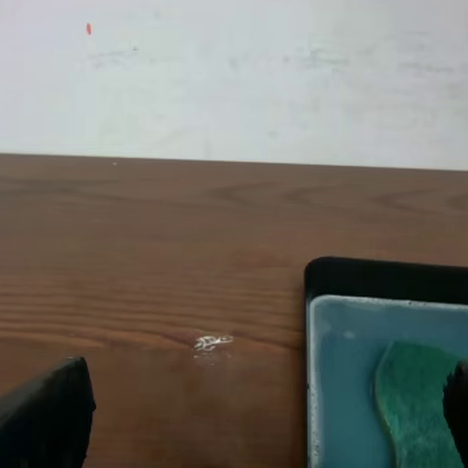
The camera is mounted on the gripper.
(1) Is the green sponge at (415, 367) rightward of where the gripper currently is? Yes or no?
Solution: yes
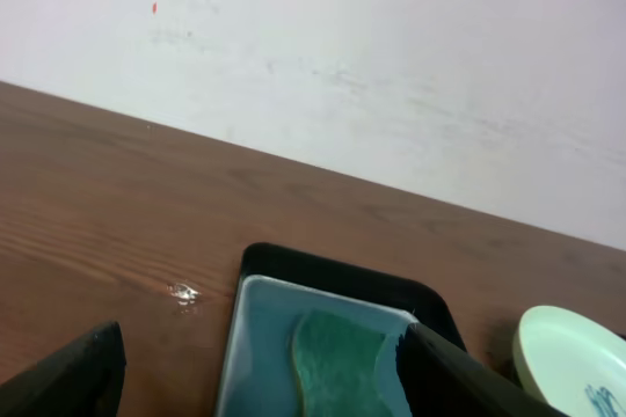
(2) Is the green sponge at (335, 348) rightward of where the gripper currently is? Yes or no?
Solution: yes
